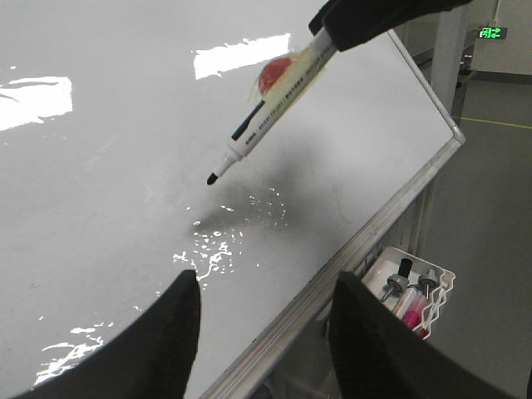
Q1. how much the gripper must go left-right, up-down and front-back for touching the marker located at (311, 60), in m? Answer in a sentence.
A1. To touch the marker located at (311, 60), the robot must shift its gripper 0.028 m to the right, 0.055 m up and 0.144 m forward.

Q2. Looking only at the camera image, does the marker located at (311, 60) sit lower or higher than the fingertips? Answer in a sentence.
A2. In the camera image, the marker located at (311, 60) appears higher than the fingertips.

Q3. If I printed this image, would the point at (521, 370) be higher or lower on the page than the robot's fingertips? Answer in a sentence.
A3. In the image, the point at (521, 370) appears lower than the robot's fingertips.

